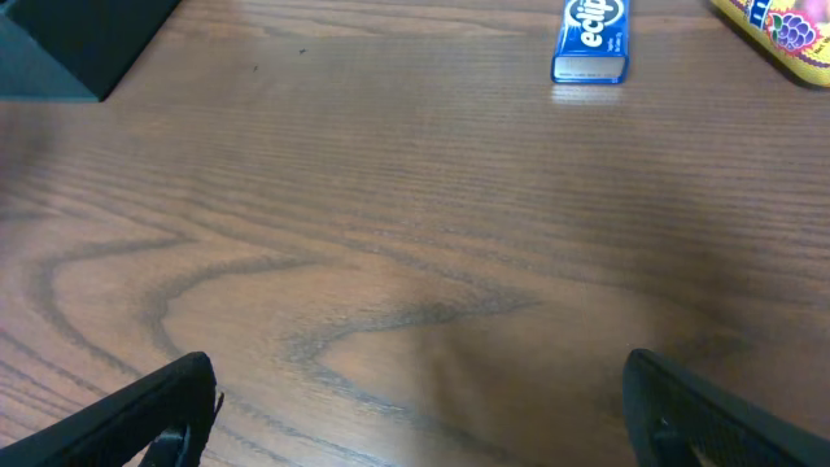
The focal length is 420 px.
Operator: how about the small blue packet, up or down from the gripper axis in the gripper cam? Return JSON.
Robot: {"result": "up"}
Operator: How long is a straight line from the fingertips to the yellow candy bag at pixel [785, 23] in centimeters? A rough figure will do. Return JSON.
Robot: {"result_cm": 25}
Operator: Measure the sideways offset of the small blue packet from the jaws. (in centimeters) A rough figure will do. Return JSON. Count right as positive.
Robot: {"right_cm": 10}
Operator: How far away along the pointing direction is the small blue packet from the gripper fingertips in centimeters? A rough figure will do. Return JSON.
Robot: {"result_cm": 17}
